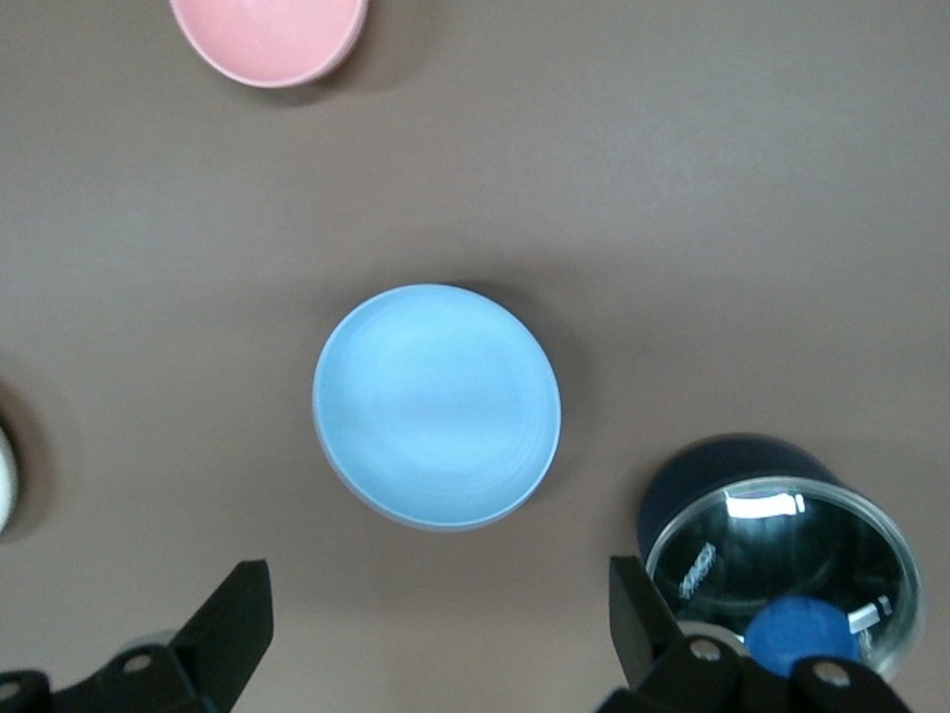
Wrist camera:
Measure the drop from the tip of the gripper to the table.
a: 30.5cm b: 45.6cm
a
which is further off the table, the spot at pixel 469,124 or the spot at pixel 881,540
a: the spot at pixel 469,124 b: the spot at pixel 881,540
b
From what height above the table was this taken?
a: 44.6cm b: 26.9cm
a
